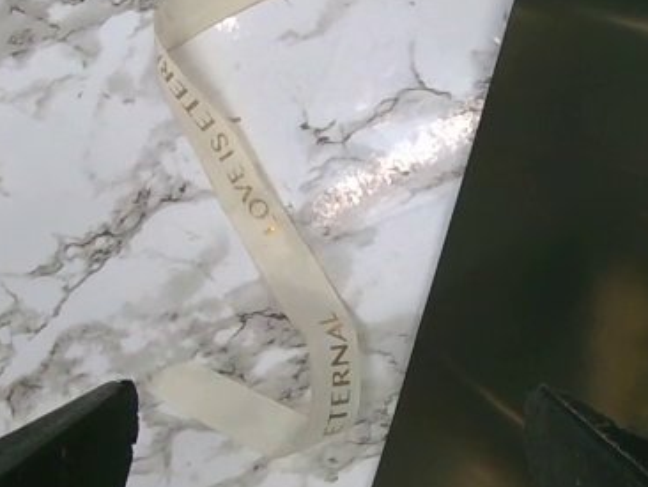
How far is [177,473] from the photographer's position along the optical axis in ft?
1.135

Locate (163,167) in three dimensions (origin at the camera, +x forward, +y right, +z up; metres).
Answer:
(0.331, -0.074, 0.035)

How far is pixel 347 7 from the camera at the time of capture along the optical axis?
298 millimetres

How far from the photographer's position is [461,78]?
28.7 cm

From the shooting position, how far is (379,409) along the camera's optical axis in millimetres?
310

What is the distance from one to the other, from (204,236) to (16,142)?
110 millimetres

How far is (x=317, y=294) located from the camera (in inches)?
12.35

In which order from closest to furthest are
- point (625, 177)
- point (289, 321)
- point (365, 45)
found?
point (625, 177), point (365, 45), point (289, 321)

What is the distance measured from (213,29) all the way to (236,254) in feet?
0.327

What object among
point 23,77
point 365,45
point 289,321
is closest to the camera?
point 365,45

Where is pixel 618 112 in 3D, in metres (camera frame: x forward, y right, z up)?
(0.268, 0.114, 0.051)

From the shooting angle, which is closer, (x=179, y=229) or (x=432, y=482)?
(x=432, y=482)

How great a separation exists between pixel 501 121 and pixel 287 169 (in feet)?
0.310

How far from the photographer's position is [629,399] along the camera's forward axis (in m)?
0.275

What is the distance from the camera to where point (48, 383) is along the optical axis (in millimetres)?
364

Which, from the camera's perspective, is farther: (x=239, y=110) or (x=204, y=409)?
(x=204, y=409)

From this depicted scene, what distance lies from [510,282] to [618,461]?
7.70 inches

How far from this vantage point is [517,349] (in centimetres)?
28.8

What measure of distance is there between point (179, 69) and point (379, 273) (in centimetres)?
12.8

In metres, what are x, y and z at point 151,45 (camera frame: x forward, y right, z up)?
(0.327, -0.078, 0.089)

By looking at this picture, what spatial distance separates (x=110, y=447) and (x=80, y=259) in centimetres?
23.1

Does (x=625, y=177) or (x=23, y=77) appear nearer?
(x=625, y=177)

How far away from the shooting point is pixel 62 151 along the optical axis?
0.347 meters
